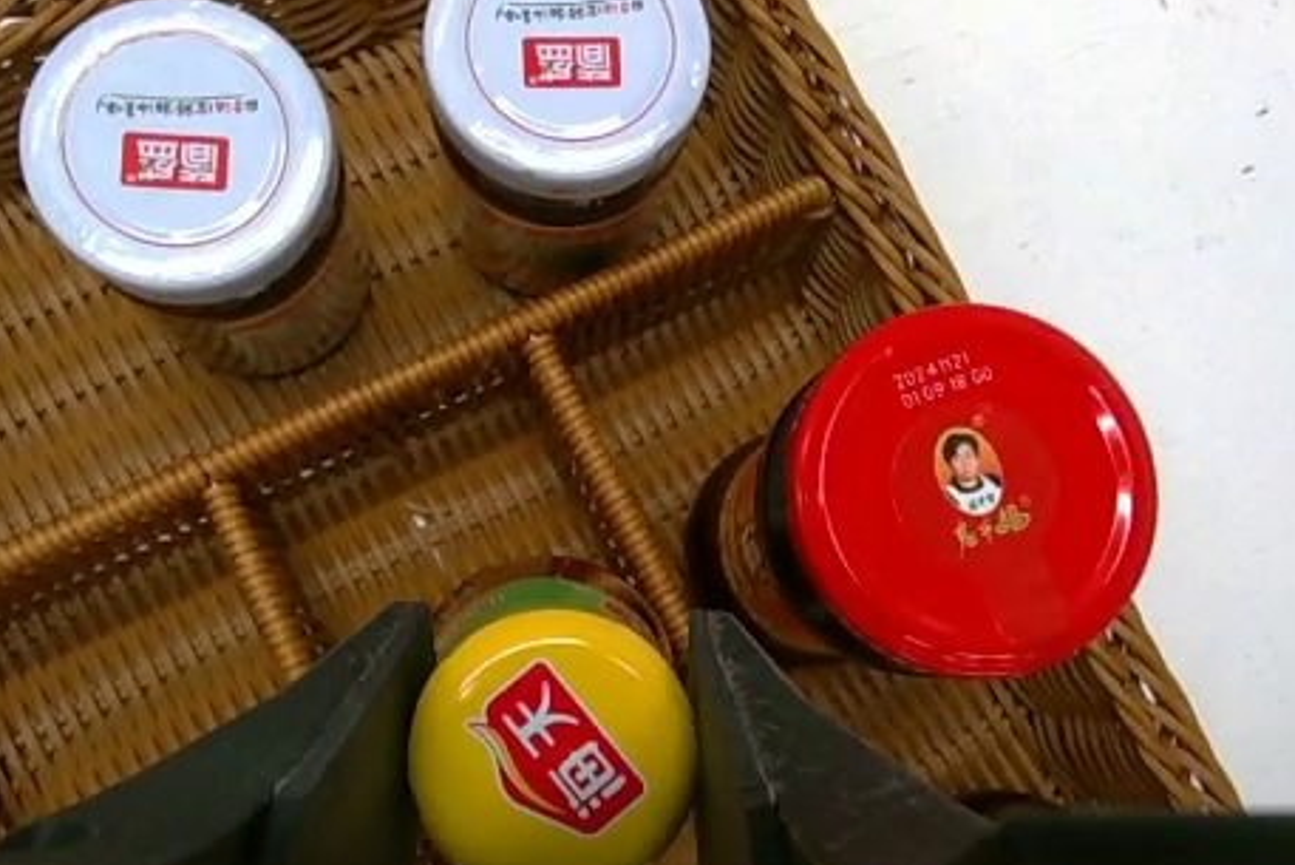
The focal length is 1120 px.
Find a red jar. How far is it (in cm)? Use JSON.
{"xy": [945, 511], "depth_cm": 19.0}
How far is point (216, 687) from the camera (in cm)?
30.1
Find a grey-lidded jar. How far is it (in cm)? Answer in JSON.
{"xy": [182, 165], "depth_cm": 22.1}
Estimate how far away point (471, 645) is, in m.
0.125
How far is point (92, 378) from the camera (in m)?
0.309
